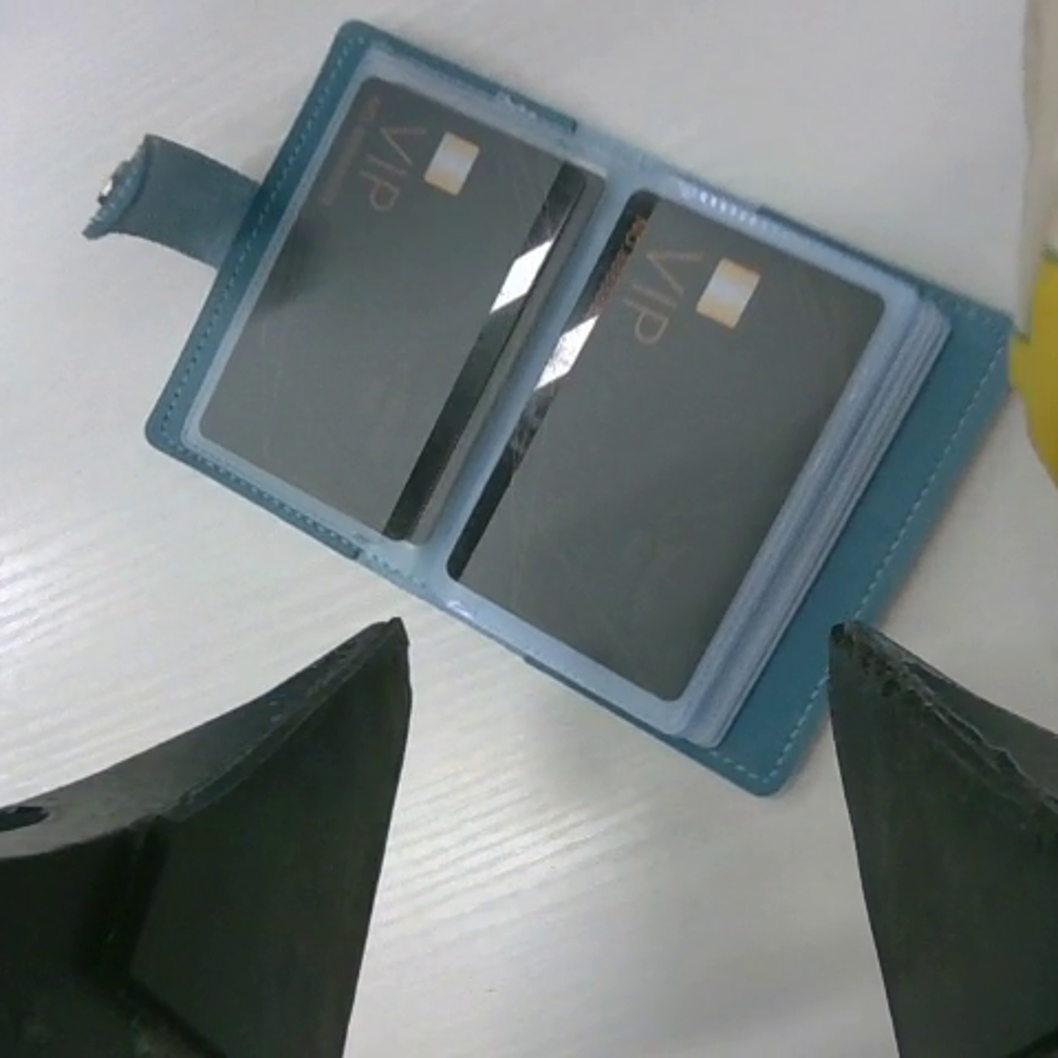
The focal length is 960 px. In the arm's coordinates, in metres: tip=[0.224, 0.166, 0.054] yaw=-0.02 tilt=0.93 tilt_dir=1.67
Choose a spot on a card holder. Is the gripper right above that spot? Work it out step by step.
Card holder: pixel (543, 373)
Going straight down, the gripper lands at: (647, 626)
Offset right in the image ≈ -0.021 m
Offset up in the image ≈ 0.050 m
Image right, in the arm's axes = (cos(yaw), sin(yaw)) = (cos(-0.02), sin(-0.02)) = (1.000, -0.020)
Image up, in the arm's axes = (-sin(yaw), cos(yaw)) = (0.020, 1.000)
Move = offset right × image right + offset up × image up = -0.021 × (1.000, -0.020) + 0.050 × (0.020, 1.000) = (-0.020, 0.050) m
Goal = tip + move = (0.224, 0.166) + (-0.020, 0.050) = (0.204, 0.216) m
Length of the move = √((-0.020)² + 0.050²) = 0.054 m
Lined up (within 0.02 m)? 0.054 ≥ 0.02, so no
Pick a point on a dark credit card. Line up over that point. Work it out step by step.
Dark credit card: pixel (717, 331)
Going straight down, the gripper lands at: (647, 626)
Offset right in the image ≈ 0.014 m
Offset up in the image ≈ 0.056 m
Image right, in the arm's axes = (cos(yaw), sin(yaw)) = (cos(-0.02), sin(-0.02)) = (1.000, -0.020)
Image up, in the arm's axes = (-sin(yaw), cos(yaw)) = (0.020, 1.000)
Move = offset right × image right + offset up × image up = 0.014 × (1.000, -0.020) + 0.056 × (0.020, 1.000) = (0.015, 0.056) m
Goal = tip + move = (0.224, 0.166) + (0.015, 0.056) = (0.239, 0.222) m
Length of the move = √(0.015² + 0.056²) = 0.058 m
Lined up before the move (within 0.02 m)? 0.058 ≥ 0.02, so no
